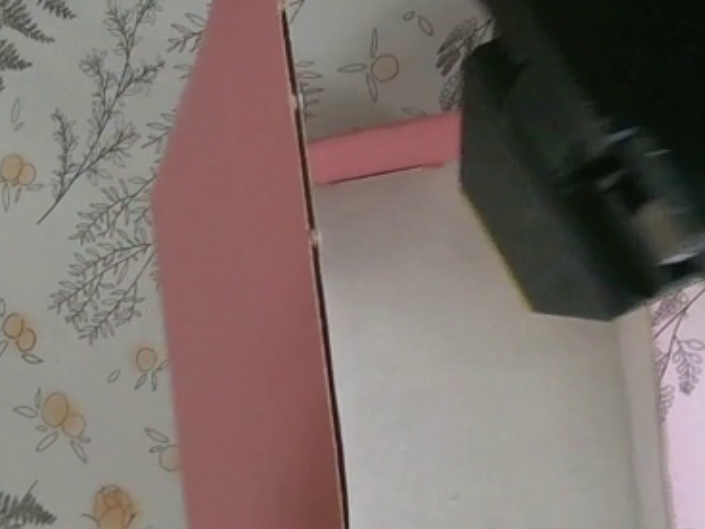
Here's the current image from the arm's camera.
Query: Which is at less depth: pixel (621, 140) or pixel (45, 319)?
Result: Pixel (621, 140)
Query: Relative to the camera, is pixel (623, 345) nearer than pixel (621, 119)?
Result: No
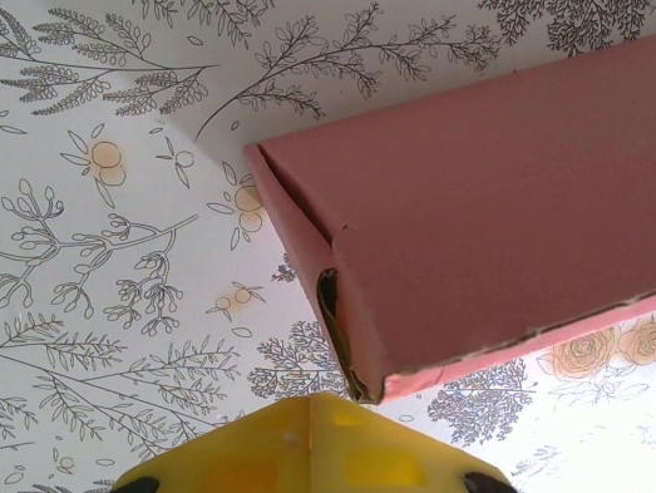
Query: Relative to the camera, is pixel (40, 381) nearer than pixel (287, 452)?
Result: No
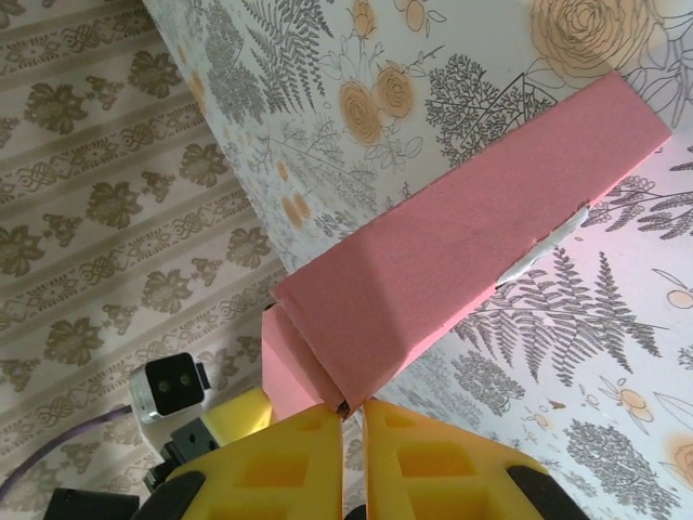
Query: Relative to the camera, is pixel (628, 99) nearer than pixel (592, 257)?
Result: Yes
